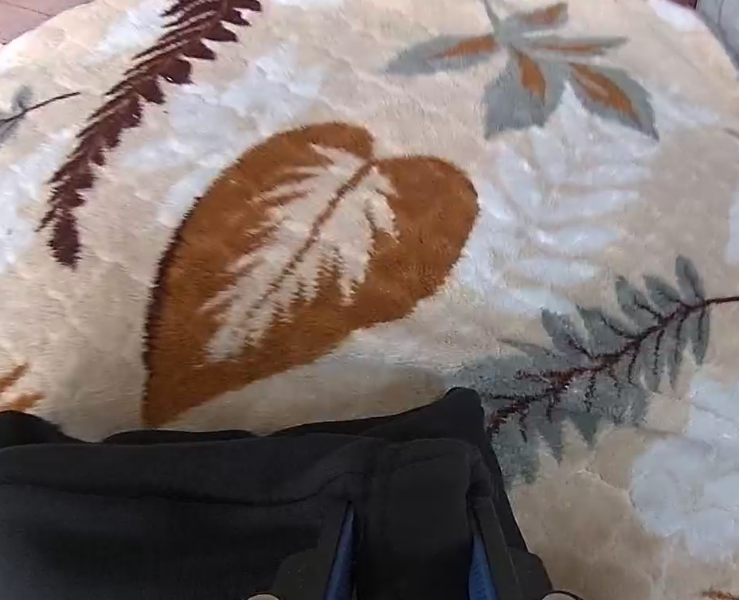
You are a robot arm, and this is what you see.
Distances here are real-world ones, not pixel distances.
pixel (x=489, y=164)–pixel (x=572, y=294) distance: 7 cm
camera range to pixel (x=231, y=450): 14 cm
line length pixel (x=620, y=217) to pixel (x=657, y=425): 10 cm
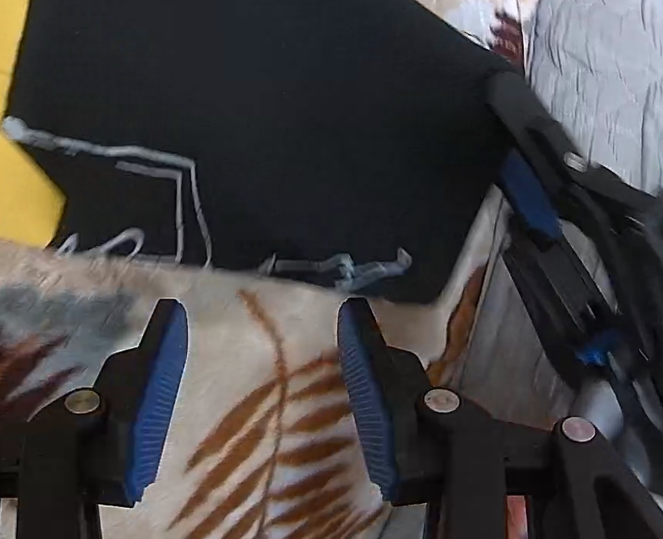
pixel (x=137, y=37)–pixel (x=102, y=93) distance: 2 cm
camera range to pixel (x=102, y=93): 10 cm
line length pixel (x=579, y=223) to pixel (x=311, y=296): 10 cm
